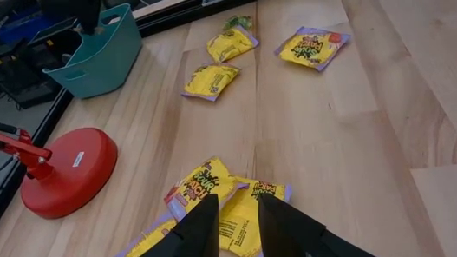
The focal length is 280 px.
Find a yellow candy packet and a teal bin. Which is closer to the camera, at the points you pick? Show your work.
Yellow candy packet: pixel (310, 48), depth ≈ 38.5 cm
Teal bin: pixel (92, 75), depth ≈ 49.8 cm
Depths: 38.5 < 49.8
Closer: yellow candy packet
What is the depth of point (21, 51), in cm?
234.6
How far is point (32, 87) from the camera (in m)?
2.627
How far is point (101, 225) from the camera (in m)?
0.336
